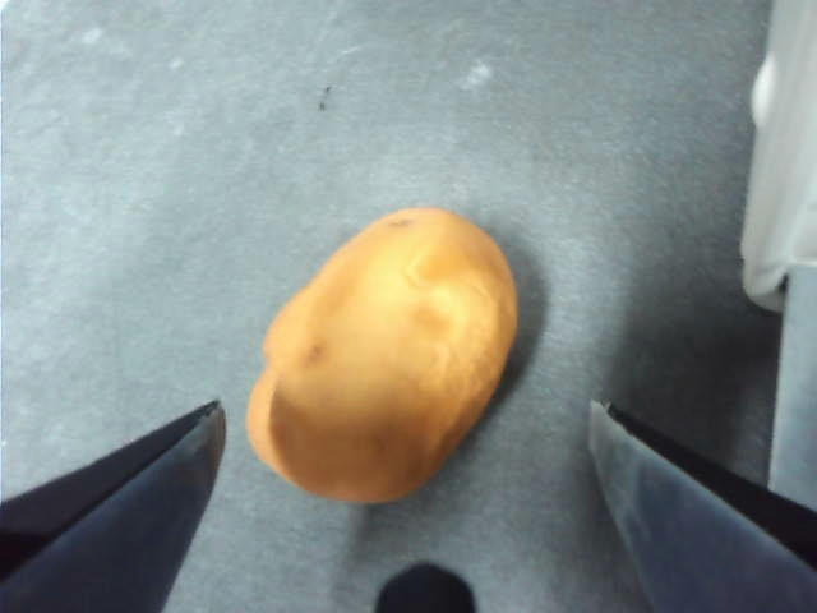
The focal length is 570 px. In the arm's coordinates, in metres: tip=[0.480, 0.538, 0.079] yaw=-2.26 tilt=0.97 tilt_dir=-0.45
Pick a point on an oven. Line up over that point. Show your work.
Oven: pixel (794, 165)
Where the gripper would land: (418, 415)
Offset right in the image ≈ 0.086 m
Offset up in the image ≈ 0.039 m
Image right, in the arm's axes = (cos(yaw), sin(yaw)) = (cos(-2.26), sin(-2.26)) = (-0.636, -0.772)
Image up, in the arm's axes = (-sin(yaw), cos(yaw)) = (0.772, -0.636)
Move = offset right × image right + offset up × image up = 0.086 × (-0.636, -0.772) + 0.039 × (0.772, -0.636) = (-0.025, -0.091) m
Target = tip + move = (0.480, 0.538) + (-0.025, -0.091) = (0.455, 0.447) m
Distance to move = √((-0.025)² + (-0.091)²) = 0.094 m
Lined up already (within 0.02 m)? 0.094 ≥ 0.02, so no
